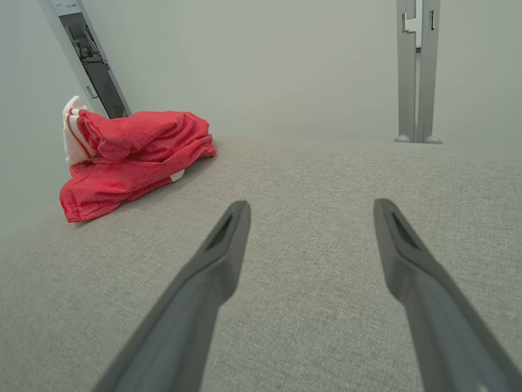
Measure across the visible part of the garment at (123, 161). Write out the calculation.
Actual size ≈ 17.1 cm
Edge pixels: (65, 159), (192, 164)
Size in pixels = √((192 − 65)² + (164 − 159)²) = 127 px
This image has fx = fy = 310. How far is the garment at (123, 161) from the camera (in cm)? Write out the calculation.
Depth = focal length × actual size / size in pixels = 310 × 17.1 / 127 = 41.7 cm
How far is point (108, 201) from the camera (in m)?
0.39
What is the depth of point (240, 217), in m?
0.10
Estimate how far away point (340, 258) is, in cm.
25.4
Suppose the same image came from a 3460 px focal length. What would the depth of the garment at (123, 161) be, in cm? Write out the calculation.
Depth = focal length × actual size / size in pixels = 3460 × 17.1 / 127 = 465.9 cm
